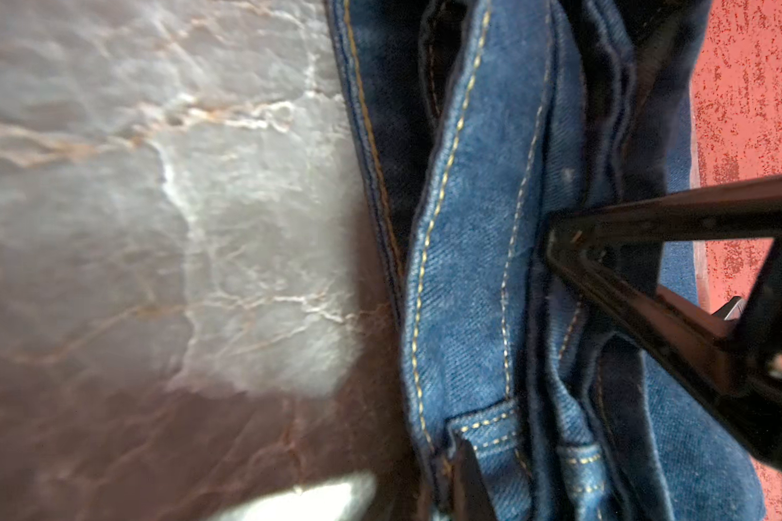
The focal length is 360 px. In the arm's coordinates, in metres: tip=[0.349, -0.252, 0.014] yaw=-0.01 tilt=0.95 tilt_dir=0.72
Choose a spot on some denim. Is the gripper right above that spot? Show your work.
Denim: pixel (519, 57)
Spot straight below the gripper: (419, 457)
Gap right in the image ≈ -0.003 m
Gap up in the image ≈ 0.093 m
Image right, in the arm's axes = (cos(yaw), sin(yaw)) = (cos(-0.01), sin(-0.01)) = (1.000, -0.010)
Image up, in the arm's axes = (-sin(yaw), cos(yaw)) = (0.010, 1.000)
Move = gap right × image right + gap up × image up = -0.003 × (1.000, -0.010) + 0.093 × (0.010, 1.000) = (-0.002, 0.093) m
Goal = tip + move = (0.349, -0.252) + (-0.002, 0.093) = (0.347, -0.159) m
Distance to move = √((-0.002)² + 0.093²) = 0.093 m
Lined up (within 0.02 m)? 0.093 ≥ 0.02, so no
